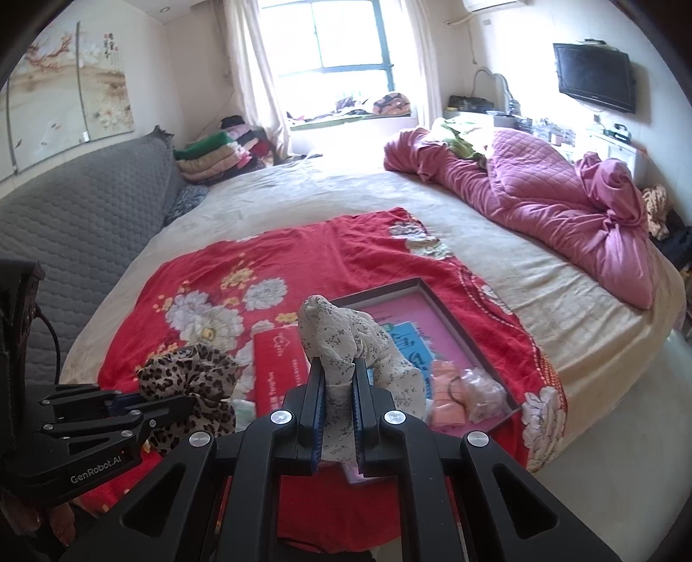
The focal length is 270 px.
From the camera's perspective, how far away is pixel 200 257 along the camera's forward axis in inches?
29.05

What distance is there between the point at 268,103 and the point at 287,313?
257.6 centimetres

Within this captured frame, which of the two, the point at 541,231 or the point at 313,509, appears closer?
the point at 313,509

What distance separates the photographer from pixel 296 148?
2.55m

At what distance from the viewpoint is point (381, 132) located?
2601 mm

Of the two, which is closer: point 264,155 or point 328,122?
point 264,155

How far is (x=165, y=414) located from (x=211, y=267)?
630mm

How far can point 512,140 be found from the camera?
2.524ft

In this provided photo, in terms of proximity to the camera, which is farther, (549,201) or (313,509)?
(549,201)

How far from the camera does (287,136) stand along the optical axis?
228.7 cm

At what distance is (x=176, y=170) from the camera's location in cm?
149.0

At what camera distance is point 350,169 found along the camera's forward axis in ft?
4.28

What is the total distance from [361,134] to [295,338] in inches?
115.27

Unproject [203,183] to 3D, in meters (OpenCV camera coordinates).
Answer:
(-1.038, -0.847, 1.696)

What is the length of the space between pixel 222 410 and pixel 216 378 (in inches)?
0.97

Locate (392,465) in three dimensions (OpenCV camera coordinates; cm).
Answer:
(1.5, 4.8, 6.4)

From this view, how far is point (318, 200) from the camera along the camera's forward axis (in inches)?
39.05

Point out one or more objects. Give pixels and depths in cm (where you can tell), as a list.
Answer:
- flower painting (65,95)
- grey quilted headboard (82,216)
- wide bed (329,190): 106.2 cm
- dark television (595,76)
- curtained window (342,48)
